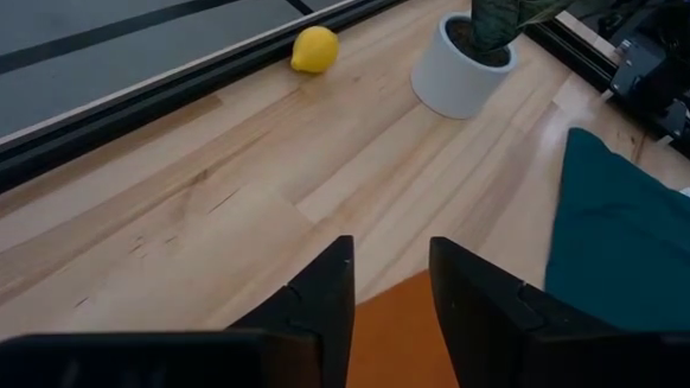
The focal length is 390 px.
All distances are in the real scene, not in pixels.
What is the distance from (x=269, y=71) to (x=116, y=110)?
0.488ft

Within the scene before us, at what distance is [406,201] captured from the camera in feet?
1.169

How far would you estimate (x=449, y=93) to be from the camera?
0.414 metres

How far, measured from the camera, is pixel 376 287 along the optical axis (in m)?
0.303

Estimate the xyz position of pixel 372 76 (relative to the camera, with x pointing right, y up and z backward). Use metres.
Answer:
(0.032, 0.134, -0.438)

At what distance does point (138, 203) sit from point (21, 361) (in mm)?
274

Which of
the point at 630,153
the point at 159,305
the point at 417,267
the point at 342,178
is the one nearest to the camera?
the point at 159,305

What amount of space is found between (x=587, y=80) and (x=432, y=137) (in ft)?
1.196

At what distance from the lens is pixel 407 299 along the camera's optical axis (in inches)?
11.81

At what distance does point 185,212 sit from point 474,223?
25.7 cm

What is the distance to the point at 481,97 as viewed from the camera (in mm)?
421

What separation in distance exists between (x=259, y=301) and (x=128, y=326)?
0.262 ft

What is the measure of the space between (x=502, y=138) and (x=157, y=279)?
38.6 centimetres

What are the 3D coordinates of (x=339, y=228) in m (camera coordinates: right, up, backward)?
(-0.004, -0.029, -0.321)

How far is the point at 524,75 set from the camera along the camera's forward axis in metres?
0.544

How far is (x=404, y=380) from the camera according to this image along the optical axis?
0.866 feet

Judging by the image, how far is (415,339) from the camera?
28.3 centimetres

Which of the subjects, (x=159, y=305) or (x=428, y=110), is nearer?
(x=159, y=305)

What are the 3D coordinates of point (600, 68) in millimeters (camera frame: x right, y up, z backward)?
(414, 204, -601)

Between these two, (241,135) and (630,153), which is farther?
(630,153)

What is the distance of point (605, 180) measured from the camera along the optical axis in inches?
18.04

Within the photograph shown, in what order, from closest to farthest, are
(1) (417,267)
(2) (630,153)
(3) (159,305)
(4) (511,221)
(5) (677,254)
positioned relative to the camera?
(3) (159,305) < (1) (417,267) < (4) (511,221) < (5) (677,254) < (2) (630,153)

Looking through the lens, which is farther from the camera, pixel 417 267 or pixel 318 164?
pixel 318 164
